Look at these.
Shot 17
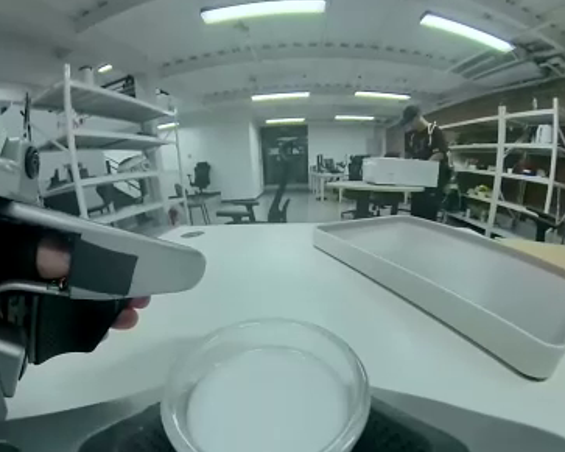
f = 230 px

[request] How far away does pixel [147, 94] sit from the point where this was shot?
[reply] The camera is separated from pixel [147, 94] by 3.3m.
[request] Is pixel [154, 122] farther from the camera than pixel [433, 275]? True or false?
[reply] true
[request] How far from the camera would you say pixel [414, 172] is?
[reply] The distance from the camera to pixel [414, 172] is 2.1m.
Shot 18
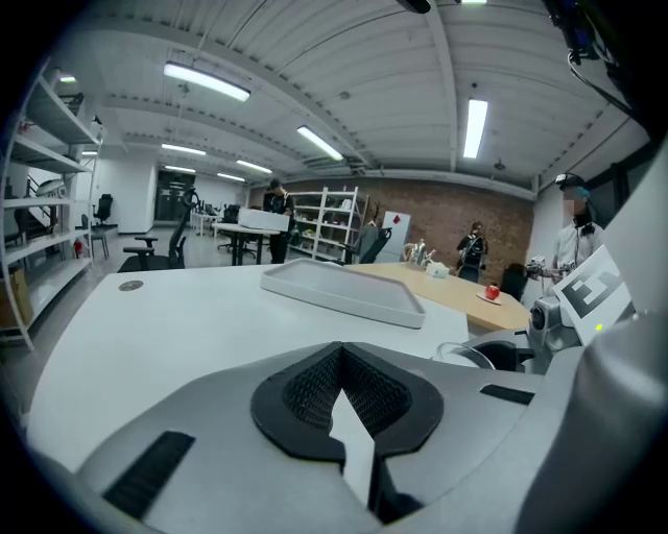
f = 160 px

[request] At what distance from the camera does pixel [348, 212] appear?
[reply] In camera coordinates, pixel [348, 212] has a depth of 3.9m.
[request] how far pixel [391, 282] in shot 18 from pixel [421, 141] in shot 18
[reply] The estimated distance from pixel [421, 141] in shot 18 to pixel [391, 282] in shot 18 is 3.2m.
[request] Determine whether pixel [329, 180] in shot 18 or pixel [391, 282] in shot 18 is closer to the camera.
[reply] Of pixel [329, 180] in shot 18 and pixel [391, 282] in shot 18, nearest the camera position is pixel [391, 282] in shot 18.
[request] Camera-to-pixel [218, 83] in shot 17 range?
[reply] Pixel [218, 83] in shot 17 is at a depth of 4.7m.
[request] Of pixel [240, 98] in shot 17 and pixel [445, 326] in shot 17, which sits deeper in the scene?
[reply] Of pixel [240, 98] in shot 17 and pixel [445, 326] in shot 17, the one farther from the camera is pixel [240, 98] in shot 17.
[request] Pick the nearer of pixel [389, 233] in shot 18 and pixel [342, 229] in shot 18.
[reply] Looking at pixel [389, 233] in shot 18 and pixel [342, 229] in shot 18, what sits nearer the lens is pixel [389, 233] in shot 18.
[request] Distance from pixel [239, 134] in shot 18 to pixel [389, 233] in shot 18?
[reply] The real-world distance between pixel [389, 233] in shot 18 and pixel [239, 134] in shot 18 is approximately 3.8m.
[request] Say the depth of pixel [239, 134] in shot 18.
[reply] The estimated depth of pixel [239, 134] in shot 18 from the camera is 2.5m.
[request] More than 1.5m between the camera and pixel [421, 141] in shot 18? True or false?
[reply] true
